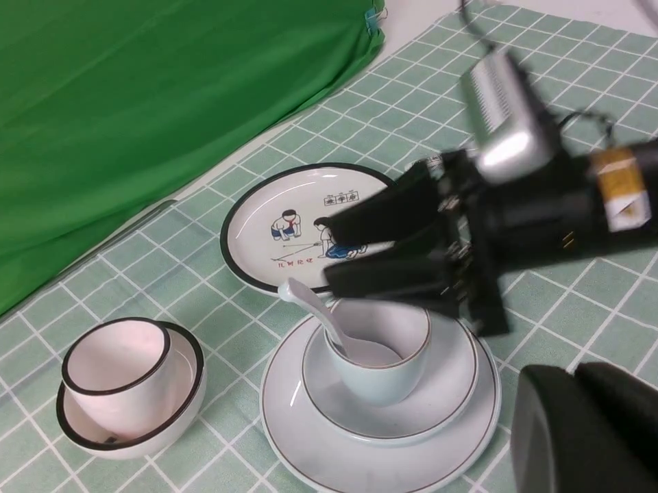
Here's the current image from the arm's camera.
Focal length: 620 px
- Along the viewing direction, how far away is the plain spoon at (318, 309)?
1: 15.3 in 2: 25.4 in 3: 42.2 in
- 1
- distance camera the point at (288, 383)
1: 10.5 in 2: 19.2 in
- 2
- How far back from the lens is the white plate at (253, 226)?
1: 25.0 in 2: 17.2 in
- 1
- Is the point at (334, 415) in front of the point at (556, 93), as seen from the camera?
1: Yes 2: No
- 1
